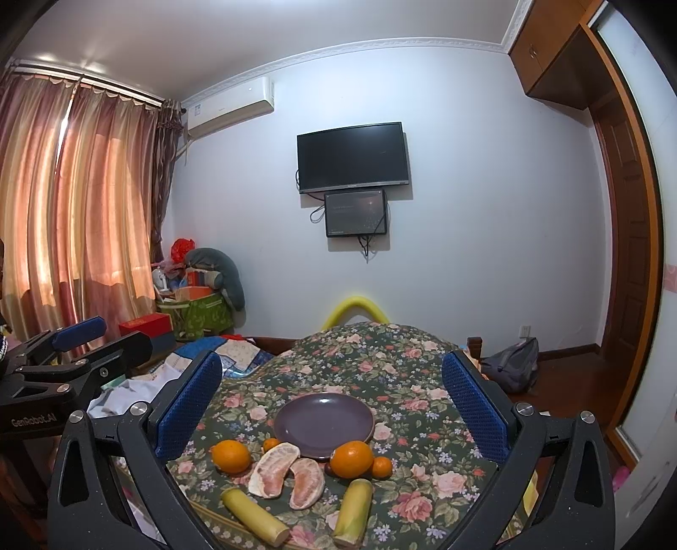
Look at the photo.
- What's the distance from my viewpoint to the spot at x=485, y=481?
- The distance between the lens and the spot at x=485, y=481 is 0.27 meters.
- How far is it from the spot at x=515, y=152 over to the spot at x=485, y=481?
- The Euclidean distance from the spot at x=515, y=152 to the spot at x=485, y=481 measures 1.90 meters.
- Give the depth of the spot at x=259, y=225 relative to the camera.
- The distance from the camera to the spot at x=259, y=225 is 1.87 meters.
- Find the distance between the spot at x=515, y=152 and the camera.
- The camera sees the spot at x=515, y=152 at a depth of 1.31 meters.
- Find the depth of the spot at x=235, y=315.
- From where the picture was taken, the spot at x=235, y=315 is about 2.05 meters away.
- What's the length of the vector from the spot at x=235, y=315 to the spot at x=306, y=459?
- The spot at x=306, y=459 lies at a distance from the spot at x=235, y=315 of about 1.87 meters.
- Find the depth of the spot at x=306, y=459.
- The image puts the spot at x=306, y=459 at a depth of 0.34 meters.
